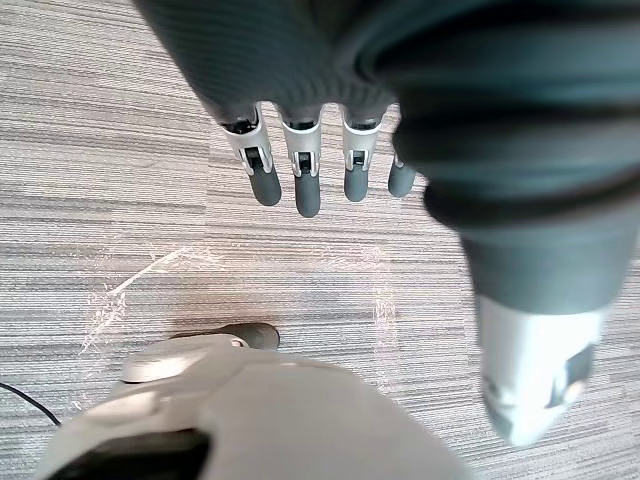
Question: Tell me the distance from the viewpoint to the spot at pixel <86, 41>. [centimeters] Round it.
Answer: About 54 centimeters.

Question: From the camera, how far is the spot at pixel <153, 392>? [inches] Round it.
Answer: Depth: 7 inches.

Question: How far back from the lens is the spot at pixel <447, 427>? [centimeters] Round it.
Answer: Its depth is about 60 centimeters.

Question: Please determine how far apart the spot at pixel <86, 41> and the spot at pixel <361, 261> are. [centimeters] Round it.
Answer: Estimated: 65 centimeters.

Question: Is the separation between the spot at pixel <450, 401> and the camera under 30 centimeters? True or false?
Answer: False.

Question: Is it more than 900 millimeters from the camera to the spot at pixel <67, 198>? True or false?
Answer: False.

